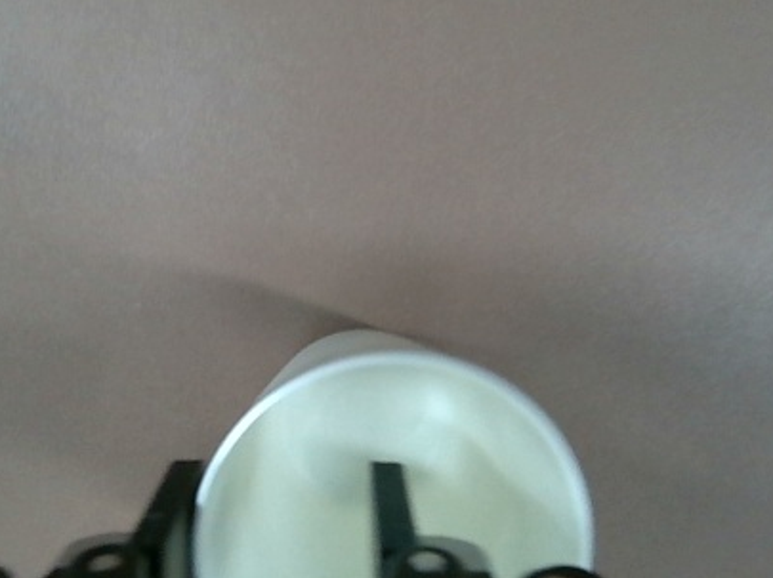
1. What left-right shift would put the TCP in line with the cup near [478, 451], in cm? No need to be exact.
5 cm right
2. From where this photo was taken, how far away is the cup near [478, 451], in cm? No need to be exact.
19 cm
